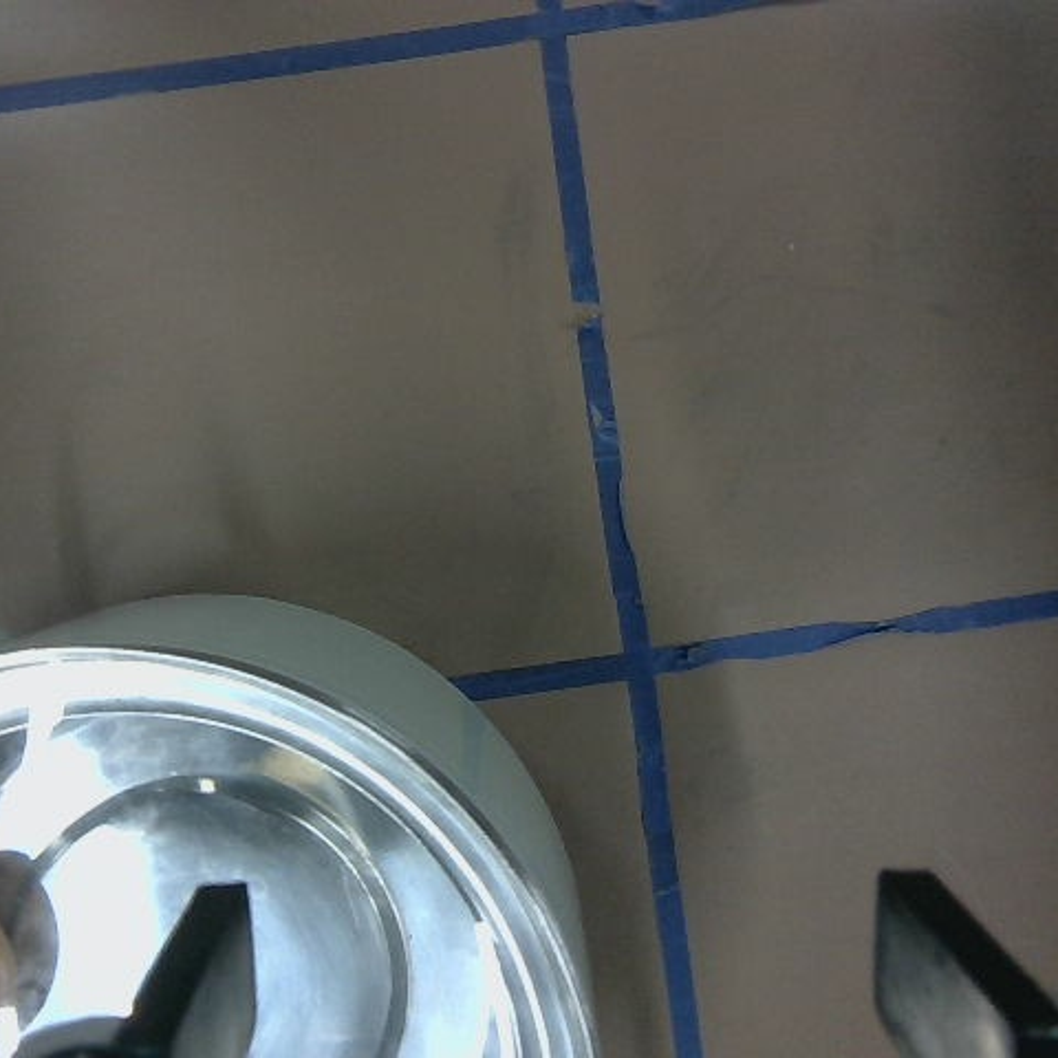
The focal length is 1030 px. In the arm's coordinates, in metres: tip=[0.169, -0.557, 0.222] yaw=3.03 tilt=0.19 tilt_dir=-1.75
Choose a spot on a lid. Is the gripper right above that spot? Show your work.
Lid: pixel (47, 854)
Spot straight below the gripper: (510, 732)
Offset right in the image ≈ -0.151 m
Offset up in the image ≈ -0.030 m
Image right, in the arm's axes = (cos(yaw), sin(yaw)) = (cos(3.03), sin(3.03)) = (-0.994, 0.111)
Image up, in the arm's axes = (-sin(yaw), cos(yaw)) = (-0.111, -0.994)
Move = offset right × image right + offset up × image up = -0.151 × (-0.994, 0.111) + (-0.030) × (-0.111, -0.994) = (0.153, 0.013) m
New position = tip + move = (0.169, -0.557) + (0.153, 0.013) = (0.322, -0.544) m
Length of the move = √(0.153² + 0.013²) = 0.154 m
Lined up (within 0.02 m)? 0.154 ≥ 0.02, so no
